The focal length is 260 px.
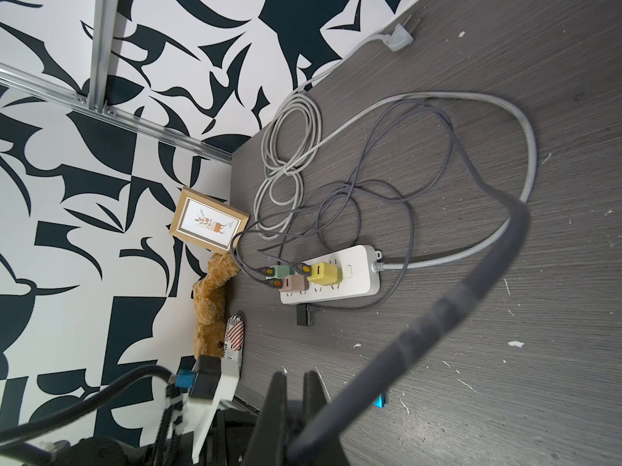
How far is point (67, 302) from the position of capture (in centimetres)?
59.9

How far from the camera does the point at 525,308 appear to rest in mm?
294

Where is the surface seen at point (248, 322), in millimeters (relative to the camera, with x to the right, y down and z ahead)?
(-175, 232, 711)

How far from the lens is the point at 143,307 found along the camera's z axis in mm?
706

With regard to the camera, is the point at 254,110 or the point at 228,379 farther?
the point at 254,110

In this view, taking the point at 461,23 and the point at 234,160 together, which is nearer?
the point at 461,23

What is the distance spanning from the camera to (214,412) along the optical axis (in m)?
0.26

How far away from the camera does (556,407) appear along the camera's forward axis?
10.56 inches

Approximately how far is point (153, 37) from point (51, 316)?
2.053 feet

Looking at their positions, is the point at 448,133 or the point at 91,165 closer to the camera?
the point at 448,133

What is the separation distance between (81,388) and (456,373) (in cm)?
79.8

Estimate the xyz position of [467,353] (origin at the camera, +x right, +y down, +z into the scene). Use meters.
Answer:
(0.190, 0.137, 0.328)

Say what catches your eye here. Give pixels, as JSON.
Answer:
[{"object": "thin grey cable", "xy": [442, 314]}]

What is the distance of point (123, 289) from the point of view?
0.68 meters

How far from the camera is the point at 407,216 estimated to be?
406 mm

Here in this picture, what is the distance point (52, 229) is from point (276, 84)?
0.63 m

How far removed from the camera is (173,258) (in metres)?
0.78

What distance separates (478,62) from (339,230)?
30.3cm
